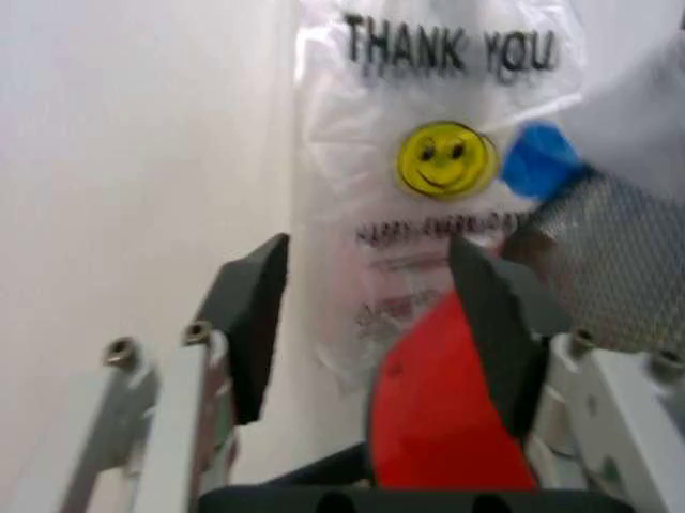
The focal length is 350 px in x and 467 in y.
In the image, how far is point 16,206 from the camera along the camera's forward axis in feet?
0.899

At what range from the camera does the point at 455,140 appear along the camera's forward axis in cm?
37.7

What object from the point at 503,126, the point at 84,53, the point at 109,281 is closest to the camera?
the point at 84,53

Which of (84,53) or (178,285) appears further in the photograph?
(178,285)

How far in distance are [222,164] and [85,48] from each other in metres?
0.119

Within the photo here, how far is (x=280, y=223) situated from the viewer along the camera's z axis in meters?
0.369

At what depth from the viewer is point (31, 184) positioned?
27.4 centimetres

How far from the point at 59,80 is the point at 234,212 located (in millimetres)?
153

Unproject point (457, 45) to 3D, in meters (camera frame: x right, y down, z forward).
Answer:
(0.120, -0.164, 0.353)

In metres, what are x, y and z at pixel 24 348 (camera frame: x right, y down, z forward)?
(-0.278, 0.059, 0.303)

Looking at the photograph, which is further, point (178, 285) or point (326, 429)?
point (326, 429)

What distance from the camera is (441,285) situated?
1.326 feet

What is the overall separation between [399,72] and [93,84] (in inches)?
10.42

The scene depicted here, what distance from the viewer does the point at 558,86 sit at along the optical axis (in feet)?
1.248

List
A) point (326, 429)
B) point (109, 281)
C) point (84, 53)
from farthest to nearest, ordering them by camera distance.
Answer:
point (326, 429)
point (109, 281)
point (84, 53)

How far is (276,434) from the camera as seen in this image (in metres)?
0.446

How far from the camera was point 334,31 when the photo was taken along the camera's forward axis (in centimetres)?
30.5

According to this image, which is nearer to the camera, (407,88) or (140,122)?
(140,122)

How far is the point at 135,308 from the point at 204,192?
107mm

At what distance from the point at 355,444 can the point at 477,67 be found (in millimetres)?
400

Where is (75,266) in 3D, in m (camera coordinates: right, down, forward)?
(-0.232, 0.005, 0.302)

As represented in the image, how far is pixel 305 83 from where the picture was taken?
305mm

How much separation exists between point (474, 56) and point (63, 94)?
1.223ft
